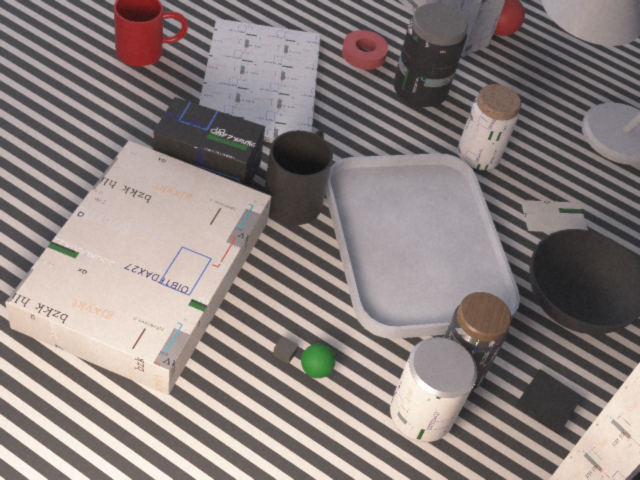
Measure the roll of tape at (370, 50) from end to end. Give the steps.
True size ≈ 6.7 cm
Opposite edges: (343, 45), (386, 54)
Apparent size = √((386 − 343)² + (54 − 45)²) = 44 px
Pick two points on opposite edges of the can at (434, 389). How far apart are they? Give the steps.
True size ≈ 7.1 cm
Opposite edges: (402, 374), (463, 404)
Apparent size = √((463 − 402)² + (404 − 374)²) = 68 px
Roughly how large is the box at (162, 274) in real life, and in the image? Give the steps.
True size ≈ 20.5 cm
Opposite edges: (68, 220), (218, 306)
Apparent size = √((218 − 68)² + (306 − 220)²) = 173 px
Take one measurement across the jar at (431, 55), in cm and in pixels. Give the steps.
True size ≈ 8.1 cm
Opposite edges: (403, 47), (458, 63)
Apparent size = √((458 − 403)² + (63 − 47)²) = 57 px
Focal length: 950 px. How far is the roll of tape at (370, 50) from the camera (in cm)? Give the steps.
Distance from the camera = focal length × true size ÷ apparent size = 950 × 6.7 ÷ 44 = 144.7 cm
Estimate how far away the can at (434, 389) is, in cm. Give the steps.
Distance from the camera = focal length × true size ÷ apparent size = 950 × 7.1 ÷ 68 = 99.2 cm
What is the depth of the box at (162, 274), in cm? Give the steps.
Distance from the camera = focal length × true size ÷ apparent size = 950 × 20.5 ÷ 173 = 112.6 cm
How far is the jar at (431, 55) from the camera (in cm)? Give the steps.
Distance from the camera = focal length × true size ÷ apparent size = 950 × 8.1 ÷ 57 = 135.0 cm
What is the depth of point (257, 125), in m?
1.235
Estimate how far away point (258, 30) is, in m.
1.452
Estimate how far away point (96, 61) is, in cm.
137.5
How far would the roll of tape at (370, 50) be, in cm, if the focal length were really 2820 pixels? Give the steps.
Distance from the camera = focal length × true size ÷ apparent size = 2820 × 6.7 ÷ 44 = 429.4 cm
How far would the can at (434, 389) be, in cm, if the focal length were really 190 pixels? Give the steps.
Distance from the camera = focal length × true size ÷ apparent size = 190 × 7.1 ÷ 68 = 19.8 cm
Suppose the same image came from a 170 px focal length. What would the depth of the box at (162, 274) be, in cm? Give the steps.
Distance from the camera = focal length × true size ÷ apparent size = 170 × 20.5 ÷ 173 = 20.1 cm
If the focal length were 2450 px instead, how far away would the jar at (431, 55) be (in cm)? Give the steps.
Distance from the camera = focal length × true size ÷ apparent size = 2450 × 8.1 ÷ 57 = 348.2 cm
